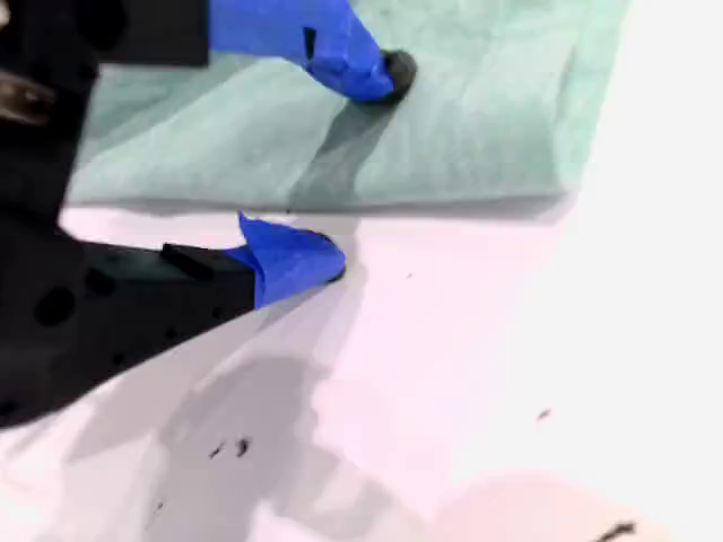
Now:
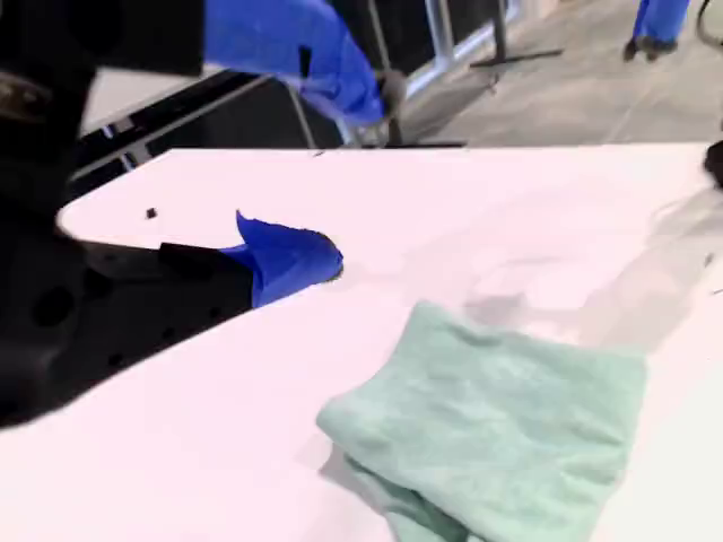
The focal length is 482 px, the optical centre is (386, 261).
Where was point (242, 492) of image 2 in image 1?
out of view
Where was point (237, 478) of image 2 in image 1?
out of view
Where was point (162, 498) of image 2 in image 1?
out of view
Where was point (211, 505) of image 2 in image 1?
out of view
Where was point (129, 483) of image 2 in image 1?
out of view
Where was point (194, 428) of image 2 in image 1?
out of view
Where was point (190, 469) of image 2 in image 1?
out of view
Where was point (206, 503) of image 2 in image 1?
out of view
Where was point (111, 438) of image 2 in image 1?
out of view
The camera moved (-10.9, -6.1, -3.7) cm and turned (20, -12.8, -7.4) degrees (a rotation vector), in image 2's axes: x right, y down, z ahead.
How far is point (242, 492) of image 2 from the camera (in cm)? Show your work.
Same point in image 1: out of view, so can't triangulate
Depth: about 27.7 cm
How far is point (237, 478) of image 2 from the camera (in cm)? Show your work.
Same point in image 1: out of view, so can't triangulate
Depth: about 28.5 cm
